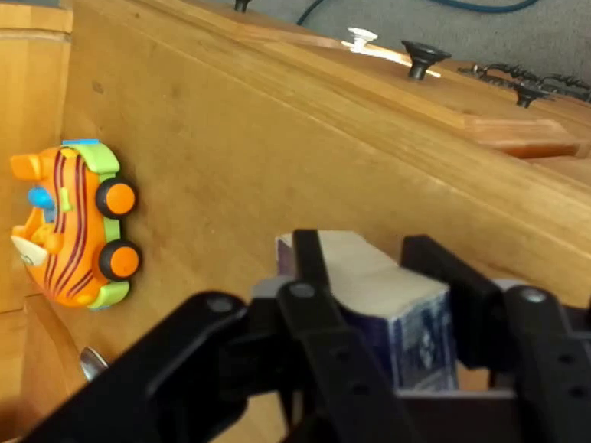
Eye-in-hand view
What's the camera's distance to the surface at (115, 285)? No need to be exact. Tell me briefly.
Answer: About 0.39 m.
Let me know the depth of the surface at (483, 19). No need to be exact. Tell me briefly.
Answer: About 0.98 m.
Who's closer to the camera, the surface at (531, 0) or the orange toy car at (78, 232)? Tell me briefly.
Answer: The orange toy car at (78, 232), it seems.
